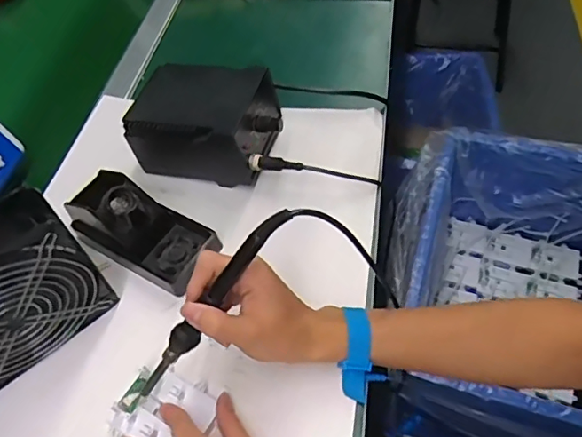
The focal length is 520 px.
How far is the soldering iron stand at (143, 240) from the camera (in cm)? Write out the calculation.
Endpoints: (66, 203), (189, 281)
Actual size: about 15.1 cm
Size in the image = sqrt((189 - 66)^2 + (281 - 203)^2) = 146 px
Depth = focal length * actual size / size in the image = 520 * 15.1 / 146 = 53.8 cm
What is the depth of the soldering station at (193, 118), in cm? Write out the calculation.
Endpoints: (123, 125), (282, 125)
Actual size: about 18.8 cm
Size in the image = 282 - 123 = 159 px
Depth = focal length * actual size / size in the image = 520 * 18.8 / 159 = 61.5 cm
